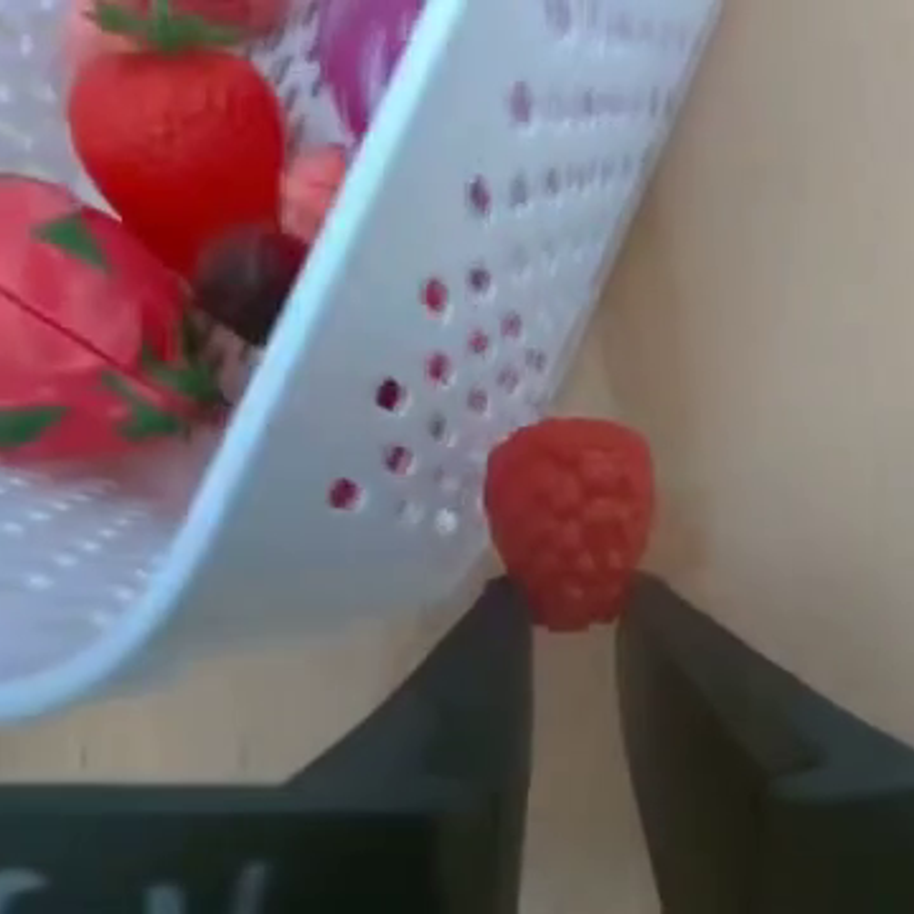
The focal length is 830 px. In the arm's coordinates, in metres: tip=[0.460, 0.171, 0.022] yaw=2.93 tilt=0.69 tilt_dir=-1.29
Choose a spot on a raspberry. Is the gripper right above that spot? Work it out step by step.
Raspberry: pixel (569, 519)
Where the gripper would land: (580, 603)
Gap right in the picture ≈ 0.002 m
Gap up in the picture ≈ 0.009 m
Picture right, in the arm's axes = (cos(yaw), sin(yaw)) = (cos(2.93), sin(2.93)) = (-0.978, 0.210)
Picture up, in the arm's axes = (-sin(yaw), cos(yaw)) = (-0.210, -0.978)
Move = gap right × picture right + gap up × picture up = 0.002 × (-0.978, 0.210) + 0.009 × (-0.210, -0.978) = (-0.004, -0.008) m
New position = tip + move = (0.460, 0.171) + (-0.004, -0.008) = (0.456, 0.163) m
Distance to move = √((-0.004)² + (-0.008)²) = 0.009 m
Lined up (within 0.02 m)? 0.009 < 0.02, so yes
